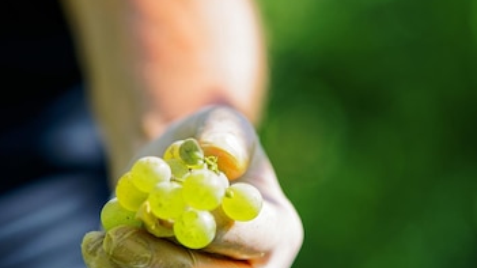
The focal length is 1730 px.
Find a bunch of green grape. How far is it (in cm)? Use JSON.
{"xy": [180, 196], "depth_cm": 78.4}
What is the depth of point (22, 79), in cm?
110.8
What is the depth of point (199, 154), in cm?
80.3
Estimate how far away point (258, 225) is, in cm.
81.9
